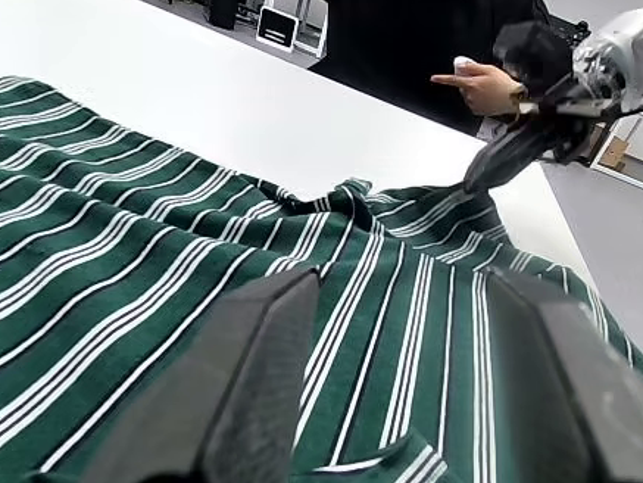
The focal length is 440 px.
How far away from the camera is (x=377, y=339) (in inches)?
8.43

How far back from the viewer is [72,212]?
244mm

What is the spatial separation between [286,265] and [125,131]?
196mm

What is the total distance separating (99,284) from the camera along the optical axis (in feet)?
0.664

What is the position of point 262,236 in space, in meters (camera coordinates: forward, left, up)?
(0.261, 0.033, 0.003)

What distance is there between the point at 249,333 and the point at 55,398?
11.1 cm

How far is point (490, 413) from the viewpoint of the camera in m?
0.196

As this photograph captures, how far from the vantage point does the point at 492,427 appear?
18.8 centimetres

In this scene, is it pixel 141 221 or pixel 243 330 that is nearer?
pixel 243 330

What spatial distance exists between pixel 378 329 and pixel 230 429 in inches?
6.55

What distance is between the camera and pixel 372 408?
0.583 feet

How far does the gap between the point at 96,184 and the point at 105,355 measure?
13.6 cm

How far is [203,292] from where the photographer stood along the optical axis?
211 millimetres

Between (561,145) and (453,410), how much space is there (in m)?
0.225

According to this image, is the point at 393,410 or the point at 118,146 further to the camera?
the point at 118,146

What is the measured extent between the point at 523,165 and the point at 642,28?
0.438 ft

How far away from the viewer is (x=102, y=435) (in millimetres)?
144

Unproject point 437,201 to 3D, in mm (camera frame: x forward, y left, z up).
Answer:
(344, -93, 32)

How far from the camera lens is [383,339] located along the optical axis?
21.5 cm

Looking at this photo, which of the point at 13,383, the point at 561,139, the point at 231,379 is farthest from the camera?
the point at 561,139

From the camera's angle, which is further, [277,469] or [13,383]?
[13,383]

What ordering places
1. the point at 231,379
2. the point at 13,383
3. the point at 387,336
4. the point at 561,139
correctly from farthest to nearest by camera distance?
the point at 561,139 → the point at 387,336 → the point at 13,383 → the point at 231,379

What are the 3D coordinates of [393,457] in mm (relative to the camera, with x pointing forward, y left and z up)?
(157, -26, -76)
